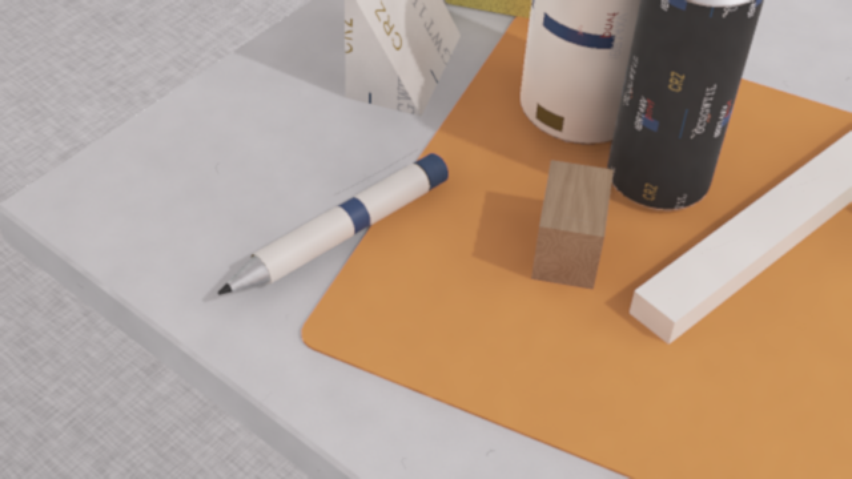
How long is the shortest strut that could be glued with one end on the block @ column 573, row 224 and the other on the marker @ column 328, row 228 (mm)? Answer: 50 millimeters
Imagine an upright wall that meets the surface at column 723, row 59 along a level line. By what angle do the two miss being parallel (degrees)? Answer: 0 deg
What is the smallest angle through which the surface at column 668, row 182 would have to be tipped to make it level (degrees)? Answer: 90 deg
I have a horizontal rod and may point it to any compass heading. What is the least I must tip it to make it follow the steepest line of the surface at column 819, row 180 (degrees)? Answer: 0 deg
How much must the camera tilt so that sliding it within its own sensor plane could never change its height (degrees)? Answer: 43 deg
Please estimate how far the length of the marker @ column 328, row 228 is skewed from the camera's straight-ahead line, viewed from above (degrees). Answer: 47 deg
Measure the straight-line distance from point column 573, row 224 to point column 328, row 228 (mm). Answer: 115 millimeters
